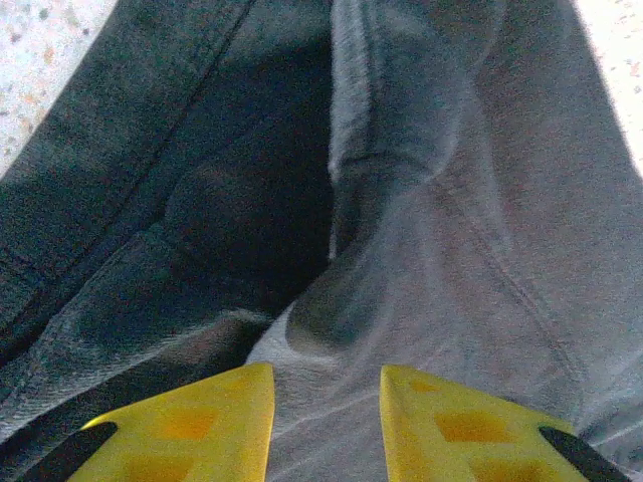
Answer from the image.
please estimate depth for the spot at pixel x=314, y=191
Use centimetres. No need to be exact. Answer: 11
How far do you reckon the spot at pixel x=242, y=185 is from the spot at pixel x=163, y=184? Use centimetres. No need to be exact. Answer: 2
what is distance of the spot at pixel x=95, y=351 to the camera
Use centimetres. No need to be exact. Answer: 8
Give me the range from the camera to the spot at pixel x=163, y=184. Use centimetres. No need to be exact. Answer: 10
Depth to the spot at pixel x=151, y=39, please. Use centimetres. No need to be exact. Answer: 9
